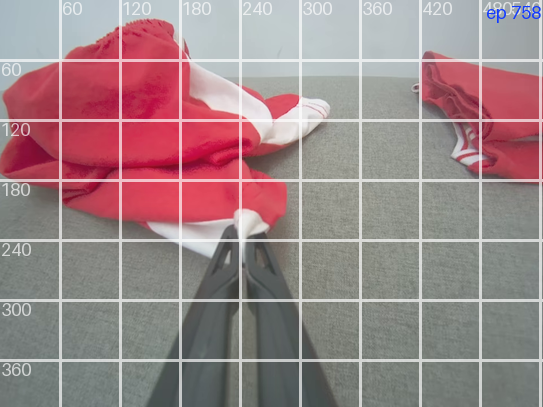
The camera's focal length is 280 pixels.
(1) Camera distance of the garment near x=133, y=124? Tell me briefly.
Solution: Looks like 0.171 m.
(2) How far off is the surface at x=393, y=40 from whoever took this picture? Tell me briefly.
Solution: 0.496 m from the camera.
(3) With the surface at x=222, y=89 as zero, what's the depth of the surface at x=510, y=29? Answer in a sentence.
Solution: The surface at x=510, y=29 is 0.260 m farther back.
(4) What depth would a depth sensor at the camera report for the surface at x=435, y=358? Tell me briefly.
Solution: Somewhere near 0.117 m.
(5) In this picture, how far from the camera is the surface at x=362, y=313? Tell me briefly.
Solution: 0.132 m or so.
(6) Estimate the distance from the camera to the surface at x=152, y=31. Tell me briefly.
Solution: Approximately 0.184 m.
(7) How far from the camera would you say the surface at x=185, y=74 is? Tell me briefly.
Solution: 0.176 m, roughly.
